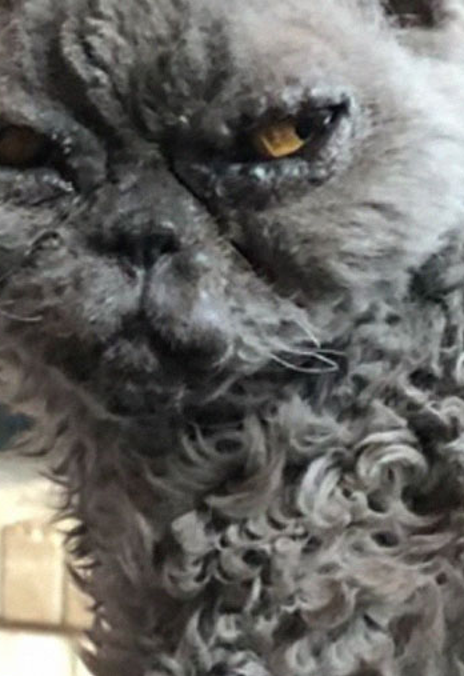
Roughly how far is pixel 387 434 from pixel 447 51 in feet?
0.43

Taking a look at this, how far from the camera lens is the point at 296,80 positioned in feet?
1.45

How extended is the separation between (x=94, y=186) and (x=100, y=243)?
19mm

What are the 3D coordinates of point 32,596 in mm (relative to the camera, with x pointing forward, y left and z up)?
(1872, 260, -338)

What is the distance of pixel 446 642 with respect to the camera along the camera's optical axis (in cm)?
44

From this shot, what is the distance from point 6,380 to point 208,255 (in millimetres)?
124

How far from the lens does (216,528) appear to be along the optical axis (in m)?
0.47

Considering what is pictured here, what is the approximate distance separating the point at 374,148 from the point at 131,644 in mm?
184

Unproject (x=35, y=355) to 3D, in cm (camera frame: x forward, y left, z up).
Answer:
(48, 7, -1)

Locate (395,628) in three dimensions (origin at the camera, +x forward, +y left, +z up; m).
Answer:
(0.44, -0.05, -0.09)

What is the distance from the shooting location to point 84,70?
44cm

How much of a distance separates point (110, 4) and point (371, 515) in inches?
7.1

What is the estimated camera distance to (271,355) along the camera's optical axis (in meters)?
0.45

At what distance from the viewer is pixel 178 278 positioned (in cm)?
45

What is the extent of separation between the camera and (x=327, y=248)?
0.45 metres

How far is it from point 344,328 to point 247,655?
0.11 m

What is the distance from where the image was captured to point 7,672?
190cm

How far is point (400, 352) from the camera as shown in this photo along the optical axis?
0.46 metres
